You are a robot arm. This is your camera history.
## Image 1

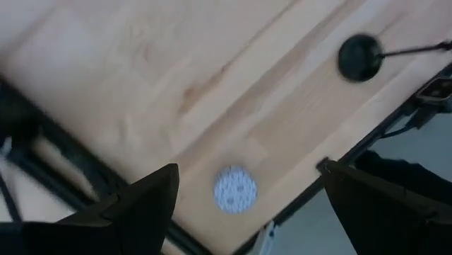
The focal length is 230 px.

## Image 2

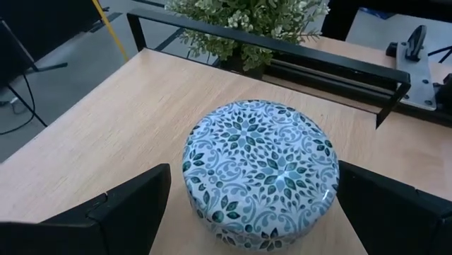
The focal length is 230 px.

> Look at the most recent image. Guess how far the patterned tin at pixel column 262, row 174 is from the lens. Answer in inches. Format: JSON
{"answer_in": 3.2}
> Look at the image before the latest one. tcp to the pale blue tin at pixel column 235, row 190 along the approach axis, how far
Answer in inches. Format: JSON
{"answer_in": 7.1}
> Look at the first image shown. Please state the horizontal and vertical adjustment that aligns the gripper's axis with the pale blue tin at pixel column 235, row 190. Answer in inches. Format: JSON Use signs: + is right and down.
{"right_in": 0.0, "down_in": 5.4}
